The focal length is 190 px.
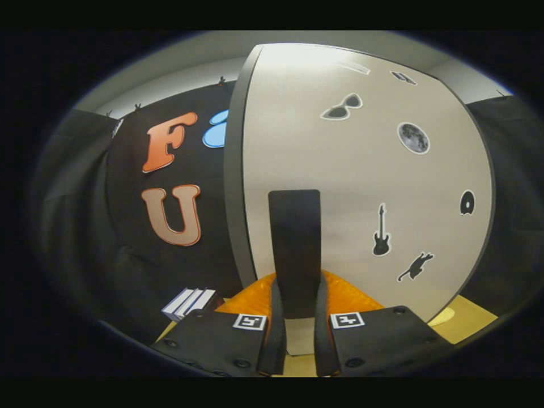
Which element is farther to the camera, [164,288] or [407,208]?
[164,288]

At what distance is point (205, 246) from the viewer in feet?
2.149

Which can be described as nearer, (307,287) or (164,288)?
(307,287)

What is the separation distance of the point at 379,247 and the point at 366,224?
1.35 inches

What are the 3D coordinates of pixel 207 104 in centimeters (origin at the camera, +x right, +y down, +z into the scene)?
(-32.4, -53.6, 72.3)

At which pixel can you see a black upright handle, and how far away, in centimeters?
(295, 237), 11.0 centimeters

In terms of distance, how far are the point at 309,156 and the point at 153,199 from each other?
0.743m

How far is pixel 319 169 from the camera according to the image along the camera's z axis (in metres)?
0.146

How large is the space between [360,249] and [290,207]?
97 millimetres

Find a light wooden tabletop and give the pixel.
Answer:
[468,318]

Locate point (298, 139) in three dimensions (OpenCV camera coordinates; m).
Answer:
(0.020, -0.061, 0.144)

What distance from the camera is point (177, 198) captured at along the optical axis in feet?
2.156

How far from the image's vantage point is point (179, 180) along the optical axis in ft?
2.186

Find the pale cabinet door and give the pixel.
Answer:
(340, 170)

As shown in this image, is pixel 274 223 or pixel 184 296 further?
pixel 184 296

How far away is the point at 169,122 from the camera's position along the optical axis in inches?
28.49

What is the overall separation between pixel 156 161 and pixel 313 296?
2.778 ft

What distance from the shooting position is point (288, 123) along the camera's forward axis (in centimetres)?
14.3

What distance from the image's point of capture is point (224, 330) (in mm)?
59

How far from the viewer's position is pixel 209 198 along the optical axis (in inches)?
25.62
